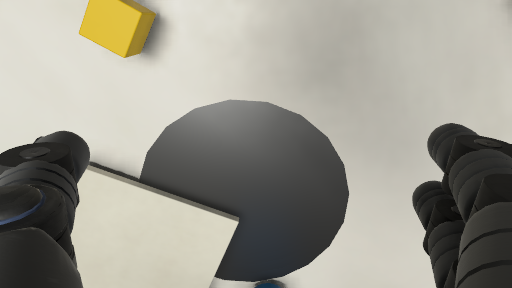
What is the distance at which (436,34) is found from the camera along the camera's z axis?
438mm

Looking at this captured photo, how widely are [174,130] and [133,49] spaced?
0.140m

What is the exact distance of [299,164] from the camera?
516 mm

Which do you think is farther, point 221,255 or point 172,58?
point 221,255

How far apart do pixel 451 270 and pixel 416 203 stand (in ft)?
0.199

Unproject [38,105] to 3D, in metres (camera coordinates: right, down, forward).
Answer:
(-0.336, -0.059, 0.489)

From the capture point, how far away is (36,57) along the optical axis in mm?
462

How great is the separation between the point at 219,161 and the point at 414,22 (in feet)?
1.143

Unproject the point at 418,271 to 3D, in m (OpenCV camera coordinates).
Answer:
(0.303, 0.238, 0.592)

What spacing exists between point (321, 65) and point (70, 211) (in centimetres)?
40.9

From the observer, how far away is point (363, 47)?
0.447 meters

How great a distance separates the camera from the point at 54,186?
0.104 m

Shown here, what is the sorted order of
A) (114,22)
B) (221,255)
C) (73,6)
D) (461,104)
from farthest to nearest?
(221,255) → (461,104) → (73,6) → (114,22)

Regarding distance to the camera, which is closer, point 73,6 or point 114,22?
point 114,22

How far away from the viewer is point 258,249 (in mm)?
581

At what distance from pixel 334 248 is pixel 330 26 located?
38.1 centimetres

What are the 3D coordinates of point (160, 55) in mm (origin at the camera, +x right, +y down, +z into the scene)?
(-138, -128, 457)

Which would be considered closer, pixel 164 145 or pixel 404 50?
pixel 404 50

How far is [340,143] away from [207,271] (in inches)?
12.72

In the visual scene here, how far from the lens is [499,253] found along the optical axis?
0.062 metres

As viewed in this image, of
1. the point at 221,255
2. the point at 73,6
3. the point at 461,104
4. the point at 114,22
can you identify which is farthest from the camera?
the point at 221,255

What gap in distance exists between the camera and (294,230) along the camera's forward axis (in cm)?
56.4

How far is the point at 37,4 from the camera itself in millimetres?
435
